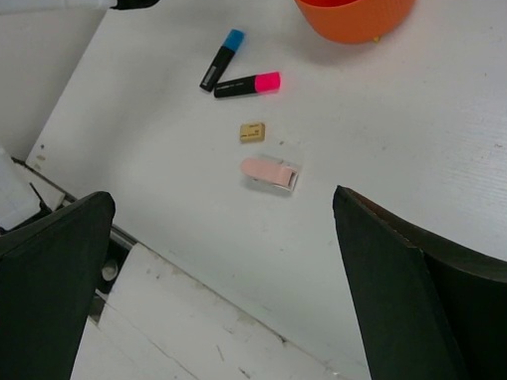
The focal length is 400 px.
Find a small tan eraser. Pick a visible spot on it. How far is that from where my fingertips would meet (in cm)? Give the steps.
Where the fingertips would meet: at (222, 197), depth: about 14.9 cm
Small tan eraser: at (253, 132), depth: about 52.8 cm
Forward = object depth - fingertip depth = 52.8 - 14.9 = 37.9 cm
Right of the fingertips: about 2.9 cm
Down from the fingertips: about -3.8 cm
Total distance = sqrt(forward^2 + right^2 + down^2) = sqrt(37.9^2 + 2.9^2 + (-3.8)^2) = 38.2 cm
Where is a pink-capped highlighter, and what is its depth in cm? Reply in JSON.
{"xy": [246, 85], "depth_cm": 55.7}
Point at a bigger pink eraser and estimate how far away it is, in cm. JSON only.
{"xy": [269, 172], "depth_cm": 47.1}
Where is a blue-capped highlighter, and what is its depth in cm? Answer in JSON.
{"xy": [221, 59], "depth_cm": 60.1}
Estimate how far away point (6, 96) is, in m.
0.77
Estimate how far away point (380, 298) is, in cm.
10.1
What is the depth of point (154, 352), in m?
0.50
